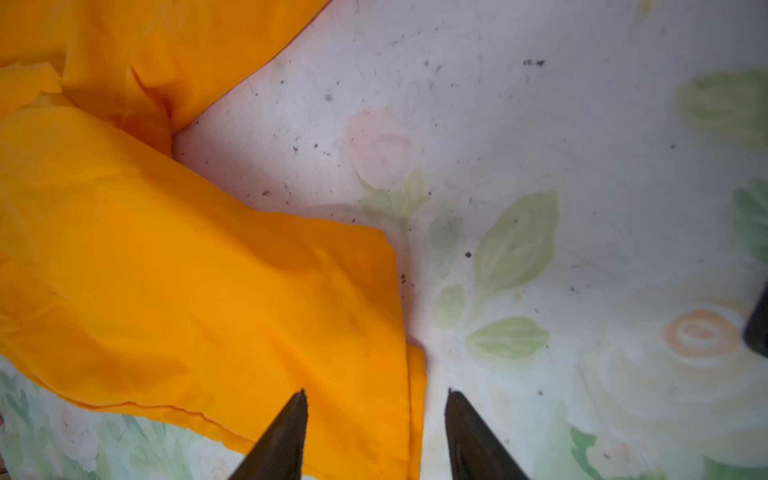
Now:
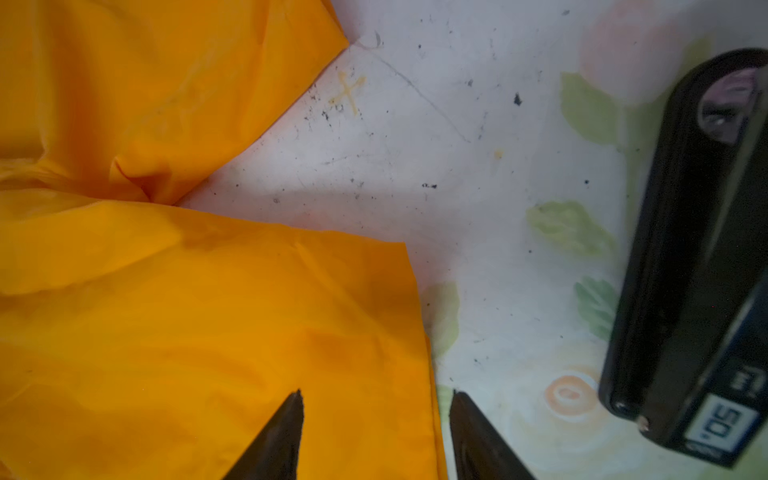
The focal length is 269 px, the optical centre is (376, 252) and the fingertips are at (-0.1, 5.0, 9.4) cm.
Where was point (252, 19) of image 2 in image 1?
out of view
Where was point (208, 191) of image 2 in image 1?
[249, 93]
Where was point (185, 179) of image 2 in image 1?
[207, 89]
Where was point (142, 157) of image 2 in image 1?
[158, 60]
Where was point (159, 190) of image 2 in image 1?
[181, 103]
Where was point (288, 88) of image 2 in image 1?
out of view
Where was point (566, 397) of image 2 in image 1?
[694, 336]
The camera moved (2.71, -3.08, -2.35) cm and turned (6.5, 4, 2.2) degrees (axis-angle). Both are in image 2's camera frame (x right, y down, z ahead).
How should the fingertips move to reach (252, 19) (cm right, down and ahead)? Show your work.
Same point in image 1: out of view, so can't triangulate
Depth by eye ≈ 16.3 cm
Right of the camera ≈ -7.5 cm
Down from the camera ≈ -13.3 cm
From the fingertips = (right, down, depth) − fingertips = (-7.5, -13.3, 16.3) − (-0.1, 5.0, 9.4) = (-7.4, -18.3, 6.9) cm
Between the fingers? no
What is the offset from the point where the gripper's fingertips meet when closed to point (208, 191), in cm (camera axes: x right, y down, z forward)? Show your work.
Same point in image 1: (249, 93)
Lens distortion: small
Corrected for the turn = (249, 93) rotated by (-6.5, -4, -2.2) degrees = (228, 132)
Shift in y = 132 − 191 = -59 px
Pixels from centre = 132 − 252 = -120 px
Depth = (focal length × move down − pixels from centre × move ahead) / shift = (269 × (-3.08) − (-120) × (-2.35)) / (-59) = (-828.52 − 282) / (-59) = -1110.52 / (-59) = 18.8 cm
Right of the camera ≈ -11.8 cm
Down from the camera ≈ -4.0 cm
From the fingertips = (right, down, depth) − fingertips = (-11.8, -4.0, 18.8) − (-0.1, 5.0, 9.4) = (-11.7, -9.0, 9.4) cm
Between the fingers? no
